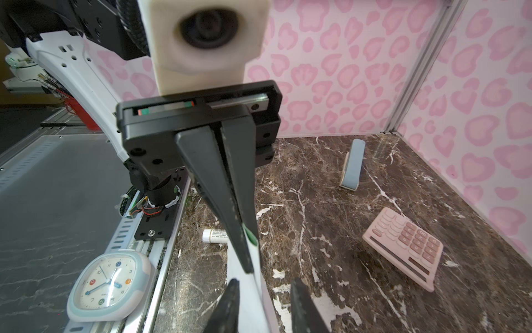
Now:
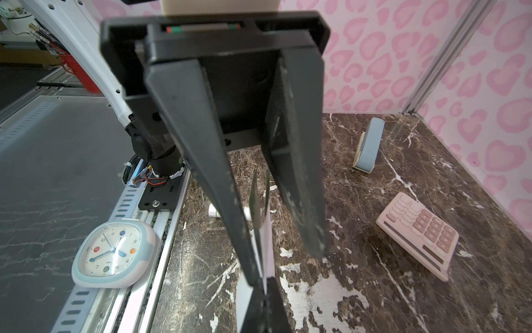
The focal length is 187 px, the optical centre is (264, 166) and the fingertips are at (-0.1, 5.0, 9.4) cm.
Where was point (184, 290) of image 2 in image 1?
[178, 318]
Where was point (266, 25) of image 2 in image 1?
[233, 94]
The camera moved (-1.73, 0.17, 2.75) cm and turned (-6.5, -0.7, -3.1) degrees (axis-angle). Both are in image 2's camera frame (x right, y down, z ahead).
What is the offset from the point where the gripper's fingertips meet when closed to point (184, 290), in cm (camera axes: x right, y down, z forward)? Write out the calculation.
In image 1: (178, 318)
Lens distortion: small
With the camera's turn undone = (178, 318) rotated by (6.5, 0.7, 3.1) degrees = (180, 281)
Parallax in y = 281 - 290 = -9 px, too small to triangulate
Depth: about 29.3 cm
Right of the camera: about -12.7 cm
Down from the camera: about 18.1 cm
From the fingertips = (right, down, depth) - fingertips = (-12.7, 18.1, 29.3) - (-0.1, 5.0, 9.4) = (-12.6, 13.1, 19.9) cm
If I closed now, would that point be between the fingertips? no
